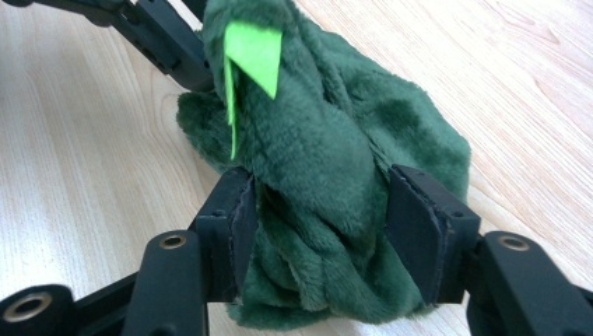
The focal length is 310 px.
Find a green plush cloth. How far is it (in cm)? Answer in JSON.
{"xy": [315, 160], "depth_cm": 10.1}
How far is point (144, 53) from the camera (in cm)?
11.6
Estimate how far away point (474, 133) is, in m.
0.197
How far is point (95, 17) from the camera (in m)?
0.104
